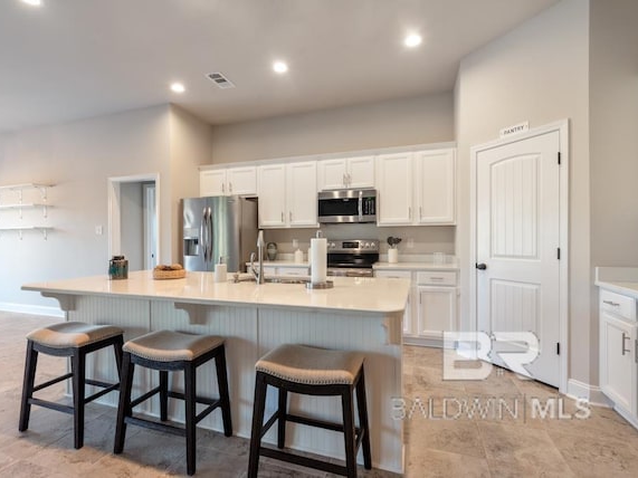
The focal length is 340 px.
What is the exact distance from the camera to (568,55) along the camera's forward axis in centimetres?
256

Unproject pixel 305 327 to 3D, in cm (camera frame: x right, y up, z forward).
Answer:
(-8, -48, 182)

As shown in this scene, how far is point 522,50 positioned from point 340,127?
2214 millimetres

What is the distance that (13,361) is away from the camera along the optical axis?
3.14 metres

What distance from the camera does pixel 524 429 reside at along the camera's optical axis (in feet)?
6.94

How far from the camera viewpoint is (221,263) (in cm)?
234

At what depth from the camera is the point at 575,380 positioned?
2515 millimetres

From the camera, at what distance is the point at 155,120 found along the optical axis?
4.31 m

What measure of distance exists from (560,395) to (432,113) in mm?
3202

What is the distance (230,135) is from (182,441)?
13.8ft

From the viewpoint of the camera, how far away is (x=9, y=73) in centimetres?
340

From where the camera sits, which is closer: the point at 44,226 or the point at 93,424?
the point at 93,424

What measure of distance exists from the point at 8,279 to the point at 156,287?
5196mm

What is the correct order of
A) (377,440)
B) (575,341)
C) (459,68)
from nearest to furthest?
(377,440), (575,341), (459,68)

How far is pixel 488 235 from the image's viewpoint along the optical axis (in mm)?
3139

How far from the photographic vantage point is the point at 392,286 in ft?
6.87

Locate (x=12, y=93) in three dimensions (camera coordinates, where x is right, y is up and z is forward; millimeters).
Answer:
(-3635, 1730, 3860)

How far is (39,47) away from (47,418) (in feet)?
10.2

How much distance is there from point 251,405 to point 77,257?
4312 mm

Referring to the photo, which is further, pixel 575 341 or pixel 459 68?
pixel 459 68

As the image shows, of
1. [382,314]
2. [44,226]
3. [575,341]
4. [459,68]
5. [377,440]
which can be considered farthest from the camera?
[44,226]

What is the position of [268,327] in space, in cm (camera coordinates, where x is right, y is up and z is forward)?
(-29, -50, 189)

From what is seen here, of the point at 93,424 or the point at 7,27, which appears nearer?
the point at 93,424
